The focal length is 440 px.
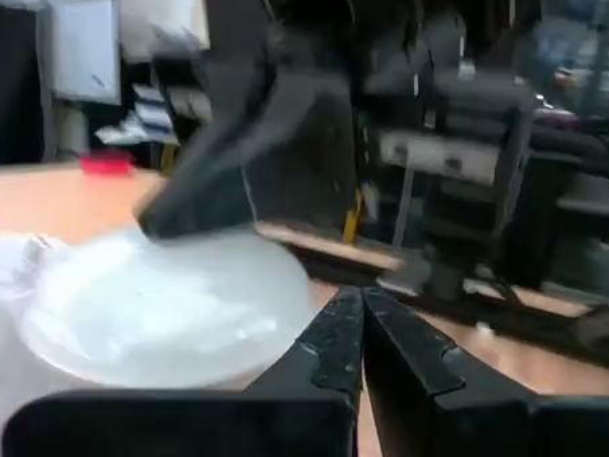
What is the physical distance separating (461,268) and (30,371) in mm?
450

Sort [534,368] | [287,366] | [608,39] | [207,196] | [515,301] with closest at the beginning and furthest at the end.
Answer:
[287,366] → [207,196] → [534,368] → [515,301] → [608,39]

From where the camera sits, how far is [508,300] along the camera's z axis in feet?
1.785

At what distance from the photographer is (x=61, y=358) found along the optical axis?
113 millimetres

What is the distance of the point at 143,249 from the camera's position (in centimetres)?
14.1

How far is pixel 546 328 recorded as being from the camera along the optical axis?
48.7cm

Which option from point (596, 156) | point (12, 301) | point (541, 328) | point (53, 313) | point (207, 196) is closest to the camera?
point (53, 313)

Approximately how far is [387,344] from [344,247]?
25.38 inches

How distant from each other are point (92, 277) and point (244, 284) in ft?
0.148

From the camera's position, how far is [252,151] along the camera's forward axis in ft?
0.542

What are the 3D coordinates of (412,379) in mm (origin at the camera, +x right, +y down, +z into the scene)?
(16, 22, 63)

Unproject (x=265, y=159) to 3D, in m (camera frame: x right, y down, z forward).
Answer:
(-0.015, -0.026, 0.166)

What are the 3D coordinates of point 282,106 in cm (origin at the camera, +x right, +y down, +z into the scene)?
(-0.8, -4.8, 17.3)

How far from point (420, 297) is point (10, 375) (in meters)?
0.425

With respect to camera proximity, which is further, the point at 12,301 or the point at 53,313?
the point at 12,301

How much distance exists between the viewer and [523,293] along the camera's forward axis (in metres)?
0.602

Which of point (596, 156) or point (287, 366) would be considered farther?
point (596, 156)

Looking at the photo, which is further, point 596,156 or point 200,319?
point 596,156

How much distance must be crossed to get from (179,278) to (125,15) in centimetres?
405.8

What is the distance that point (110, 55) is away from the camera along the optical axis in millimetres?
3561

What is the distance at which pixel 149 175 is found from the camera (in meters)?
1.272

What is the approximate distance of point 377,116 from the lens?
0.187 meters

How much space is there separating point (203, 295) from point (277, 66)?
103mm
